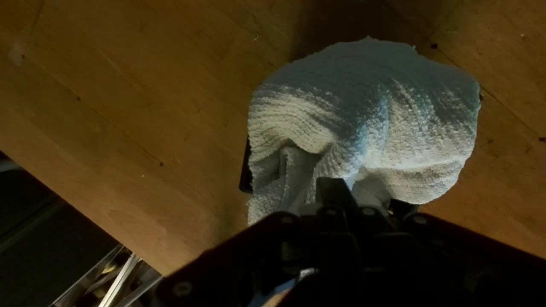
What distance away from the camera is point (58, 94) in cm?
40.9

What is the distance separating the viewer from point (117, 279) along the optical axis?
1.42 meters

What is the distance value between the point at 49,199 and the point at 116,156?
2.291ft

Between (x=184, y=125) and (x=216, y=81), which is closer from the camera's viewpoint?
(x=216, y=81)

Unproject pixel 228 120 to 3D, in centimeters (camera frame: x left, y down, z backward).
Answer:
(5.3, -4.2, -37.3)

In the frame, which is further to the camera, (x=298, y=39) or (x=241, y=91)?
(x=241, y=91)

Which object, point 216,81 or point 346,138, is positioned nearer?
point 346,138

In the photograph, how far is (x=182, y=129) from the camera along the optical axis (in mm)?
389

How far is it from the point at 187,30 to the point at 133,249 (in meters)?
0.32

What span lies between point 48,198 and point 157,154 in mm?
743

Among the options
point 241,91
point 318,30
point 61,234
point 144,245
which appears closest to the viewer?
point 318,30

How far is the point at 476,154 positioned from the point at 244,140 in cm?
25.4

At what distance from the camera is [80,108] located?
0.41 meters

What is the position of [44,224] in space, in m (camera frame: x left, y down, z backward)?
(0.666, 0.200, -0.912)

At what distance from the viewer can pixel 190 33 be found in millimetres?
350

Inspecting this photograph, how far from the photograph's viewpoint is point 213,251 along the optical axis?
10.1 cm

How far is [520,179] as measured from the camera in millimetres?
330

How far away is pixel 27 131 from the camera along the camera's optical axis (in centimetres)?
43.7

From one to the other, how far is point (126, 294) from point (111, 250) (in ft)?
1.39

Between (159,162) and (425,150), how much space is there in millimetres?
331

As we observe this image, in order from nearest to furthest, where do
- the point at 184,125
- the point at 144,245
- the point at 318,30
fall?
the point at 318,30, the point at 184,125, the point at 144,245

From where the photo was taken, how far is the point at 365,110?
171 millimetres

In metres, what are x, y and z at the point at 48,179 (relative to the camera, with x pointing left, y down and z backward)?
(0.327, 0.035, -0.456)
